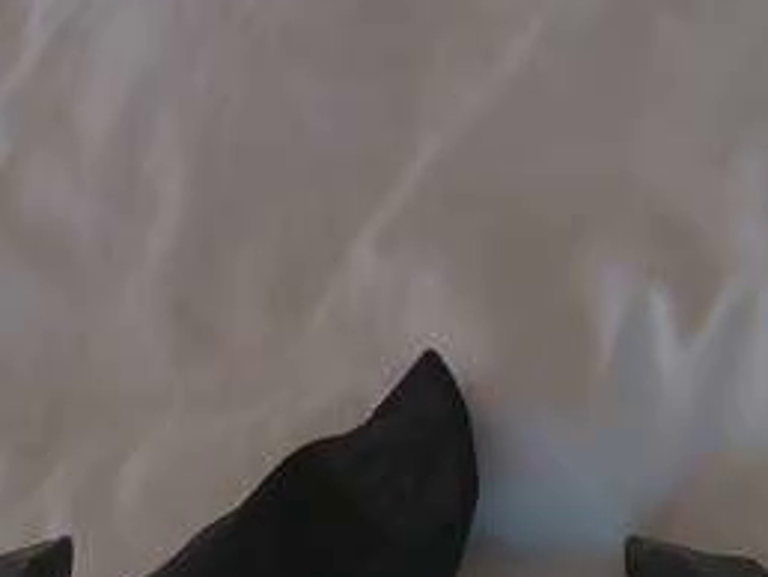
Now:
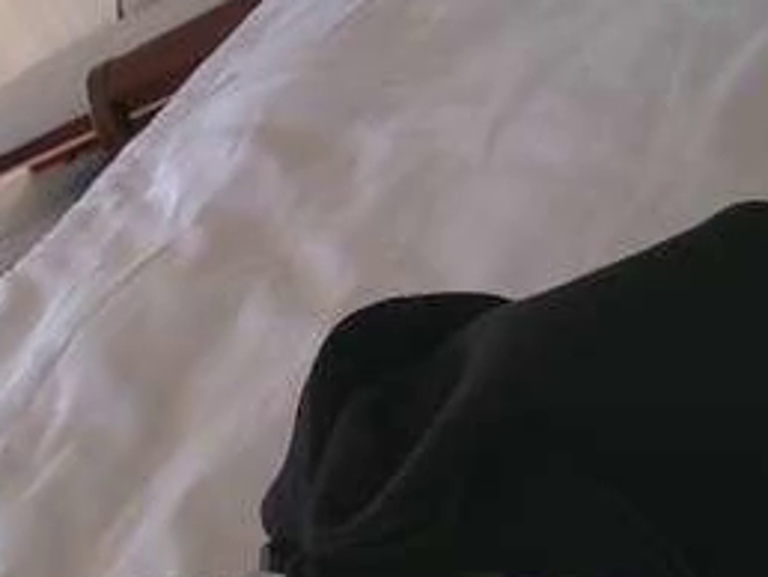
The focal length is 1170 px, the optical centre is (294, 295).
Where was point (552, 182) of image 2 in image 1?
[175, 7]
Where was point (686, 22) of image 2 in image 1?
out of view
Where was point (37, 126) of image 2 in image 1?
out of view
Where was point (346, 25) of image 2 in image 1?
out of view
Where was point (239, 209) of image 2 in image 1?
out of view
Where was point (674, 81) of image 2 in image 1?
out of view
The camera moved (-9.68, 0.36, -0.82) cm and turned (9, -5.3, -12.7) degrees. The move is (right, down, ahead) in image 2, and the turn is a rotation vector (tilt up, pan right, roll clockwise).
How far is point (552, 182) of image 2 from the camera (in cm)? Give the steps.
Same point in image 1: (175, 7)
Lens distortion: small
Corrected for the turn = (175, 7) rotated by (-9, 5.3, 12.7) degrees = (329, 189)
Disparity in x = 329 − 552 = -223 px
Pixels from centre = 329 − 294 = 35 px
Depth = (focal length × move right − pixels from centre × move ahead) / disparity = (1170 × (-9.68) − 35 × (-0.82)) / (-223) = (-11325.6 − (-28.7)) / (-223) = -11296.9 / (-223) = 50.7 cm
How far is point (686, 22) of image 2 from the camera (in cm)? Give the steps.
Same point in image 1: out of view, so can't triangulate
Depth ≈ 56.2 cm
